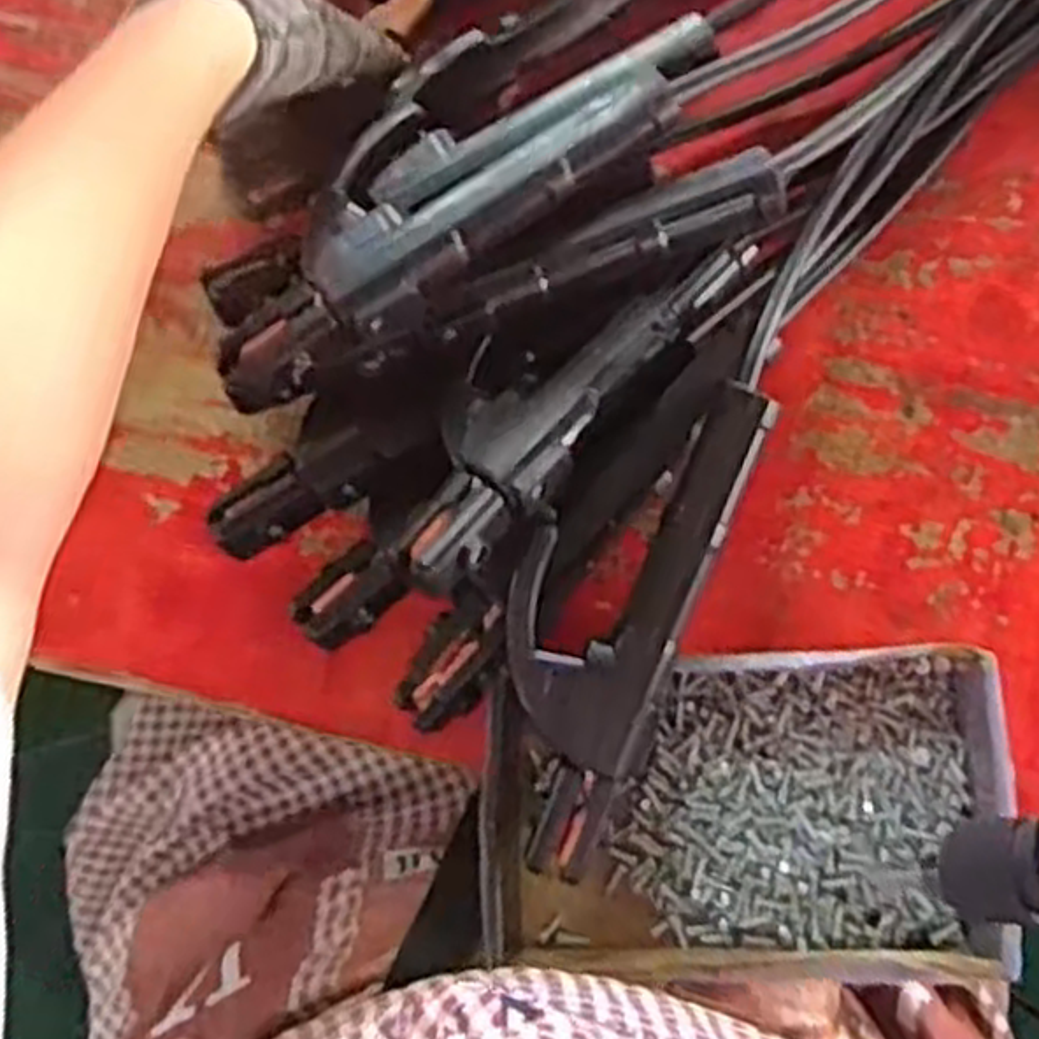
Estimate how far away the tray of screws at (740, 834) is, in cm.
48.2
